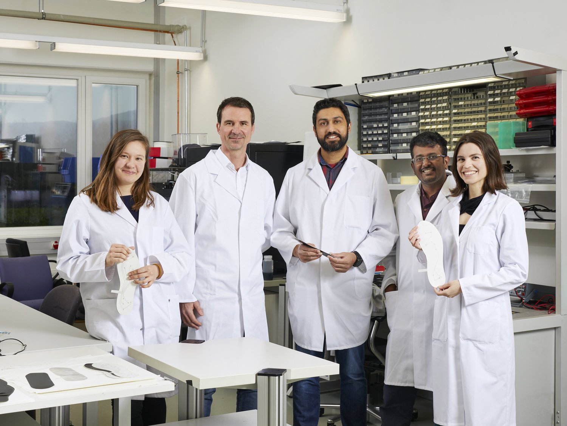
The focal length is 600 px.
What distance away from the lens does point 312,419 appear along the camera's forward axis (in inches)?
101

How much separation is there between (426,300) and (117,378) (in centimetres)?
133

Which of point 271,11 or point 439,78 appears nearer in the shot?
point 439,78

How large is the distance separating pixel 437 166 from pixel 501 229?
427mm

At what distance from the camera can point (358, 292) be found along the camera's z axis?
259 cm

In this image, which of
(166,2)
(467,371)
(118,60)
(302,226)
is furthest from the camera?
(118,60)

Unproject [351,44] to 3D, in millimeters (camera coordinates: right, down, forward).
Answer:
(500, -1241, 4418)

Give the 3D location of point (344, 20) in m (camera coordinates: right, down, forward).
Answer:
(0.44, -1.39, 4.34)

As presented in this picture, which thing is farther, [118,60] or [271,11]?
[118,60]

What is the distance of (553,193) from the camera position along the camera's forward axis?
2.98m

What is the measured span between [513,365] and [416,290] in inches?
18.3

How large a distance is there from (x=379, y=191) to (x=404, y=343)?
2.19ft

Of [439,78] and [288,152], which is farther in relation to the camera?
[288,152]

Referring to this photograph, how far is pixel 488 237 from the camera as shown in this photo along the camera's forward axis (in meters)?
2.18

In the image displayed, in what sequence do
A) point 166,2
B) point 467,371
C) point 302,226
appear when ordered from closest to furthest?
point 467,371
point 302,226
point 166,2

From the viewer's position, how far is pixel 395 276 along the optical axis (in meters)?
2.65

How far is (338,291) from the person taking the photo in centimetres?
258

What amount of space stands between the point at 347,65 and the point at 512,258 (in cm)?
265

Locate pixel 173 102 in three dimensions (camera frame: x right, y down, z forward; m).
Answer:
(-1.29, -1.29, 7.02)

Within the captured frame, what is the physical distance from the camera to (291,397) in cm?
383

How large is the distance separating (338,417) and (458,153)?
1857 millimetres

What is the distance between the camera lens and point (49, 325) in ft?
8.31

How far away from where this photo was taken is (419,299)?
2.45 metres
